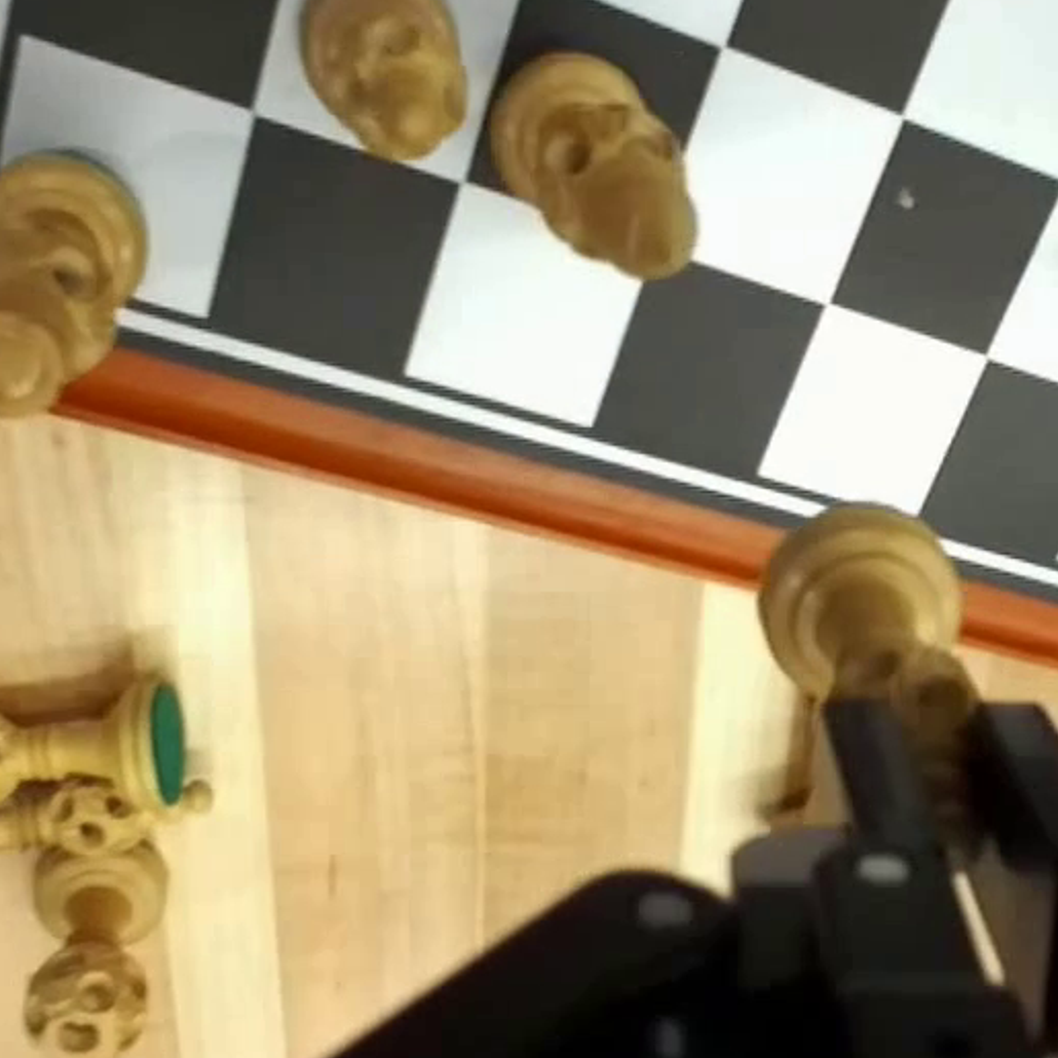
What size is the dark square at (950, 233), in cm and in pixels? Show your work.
True size: about 3.8 cm
Opposite edges: (912, 328), (983, 153)
Size in the image = sqrt((983 - 912)^2 + (328 - 153)^2) = 189 px
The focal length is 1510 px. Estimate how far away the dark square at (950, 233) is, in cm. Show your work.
Distance = focal length * true size / size in the image = 1510 * 3.8 / 189 = 30.4 cm
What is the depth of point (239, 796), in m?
0.362
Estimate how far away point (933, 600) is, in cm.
20.1
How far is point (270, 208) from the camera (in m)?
0.282
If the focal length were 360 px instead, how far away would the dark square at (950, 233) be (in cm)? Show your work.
Distance = focal length * true size / size in the image = 360 * 3.8 / 189 = 7.2 cm
